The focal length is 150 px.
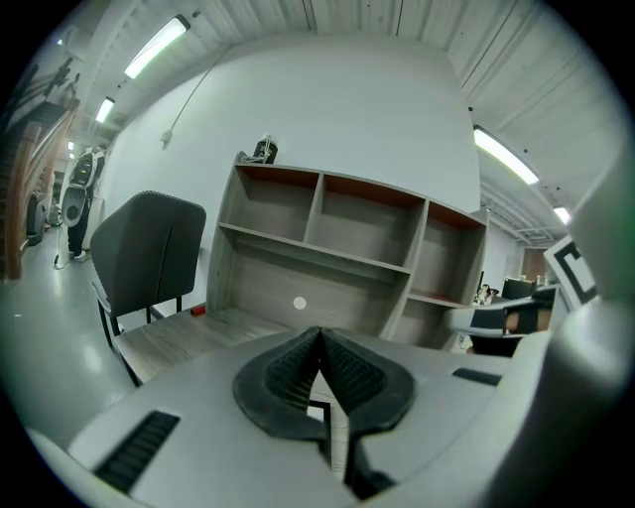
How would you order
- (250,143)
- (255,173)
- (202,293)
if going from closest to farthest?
(255,173) → (250,143) → (202,293)

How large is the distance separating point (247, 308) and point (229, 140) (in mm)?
806

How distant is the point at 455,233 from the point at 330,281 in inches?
20.43

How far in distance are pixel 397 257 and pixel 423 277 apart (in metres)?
0.13

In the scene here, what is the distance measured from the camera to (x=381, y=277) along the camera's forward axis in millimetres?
490

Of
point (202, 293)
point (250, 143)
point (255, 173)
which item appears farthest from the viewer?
point (202, 293)

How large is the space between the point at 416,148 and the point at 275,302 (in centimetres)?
83.4

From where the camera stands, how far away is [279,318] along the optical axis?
560 mm

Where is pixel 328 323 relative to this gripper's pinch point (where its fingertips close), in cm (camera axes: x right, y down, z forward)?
(3.7, 20.9, 42.2)

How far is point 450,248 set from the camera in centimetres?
45.6

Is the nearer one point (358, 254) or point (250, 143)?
point (358, 254)

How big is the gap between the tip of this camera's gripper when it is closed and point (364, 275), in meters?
0.42

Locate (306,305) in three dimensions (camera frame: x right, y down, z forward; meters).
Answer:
(-0.040, 0.191, 0.543)

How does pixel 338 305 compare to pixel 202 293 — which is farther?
pixel 202 293

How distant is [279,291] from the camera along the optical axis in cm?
55.6

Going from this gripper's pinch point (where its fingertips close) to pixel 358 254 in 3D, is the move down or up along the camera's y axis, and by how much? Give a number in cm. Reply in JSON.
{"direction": "up", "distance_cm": 5.2}

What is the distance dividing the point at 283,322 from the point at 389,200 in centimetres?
59.4

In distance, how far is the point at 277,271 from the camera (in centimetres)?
55.3

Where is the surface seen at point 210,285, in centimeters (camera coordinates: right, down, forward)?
(-37.5, 11.0, 46.1)

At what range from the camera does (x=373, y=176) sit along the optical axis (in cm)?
49.1

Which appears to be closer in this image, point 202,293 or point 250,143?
point 250,143

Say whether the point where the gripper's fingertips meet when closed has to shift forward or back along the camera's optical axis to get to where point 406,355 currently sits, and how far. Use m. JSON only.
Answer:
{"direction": "back", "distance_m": 0.051}

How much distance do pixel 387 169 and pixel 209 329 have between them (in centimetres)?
82.7

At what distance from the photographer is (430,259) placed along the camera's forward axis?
0.47 metres

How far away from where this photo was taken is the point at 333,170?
510mm

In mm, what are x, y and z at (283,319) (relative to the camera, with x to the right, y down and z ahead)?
(-133, 261, 557)

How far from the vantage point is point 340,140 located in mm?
501
